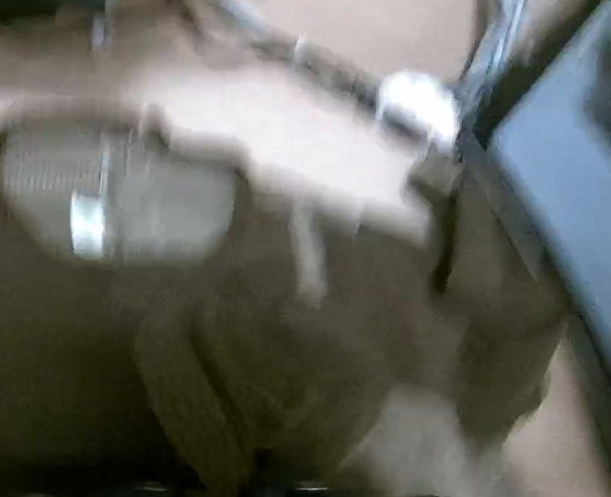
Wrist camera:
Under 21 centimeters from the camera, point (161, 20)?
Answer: No.
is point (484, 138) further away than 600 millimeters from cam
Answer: No.
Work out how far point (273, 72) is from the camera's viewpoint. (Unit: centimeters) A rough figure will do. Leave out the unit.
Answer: 41
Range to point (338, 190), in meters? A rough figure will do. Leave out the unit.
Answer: 0.34
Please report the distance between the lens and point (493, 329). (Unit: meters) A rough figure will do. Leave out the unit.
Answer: 0.29
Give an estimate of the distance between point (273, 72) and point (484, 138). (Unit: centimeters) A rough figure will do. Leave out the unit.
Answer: 21
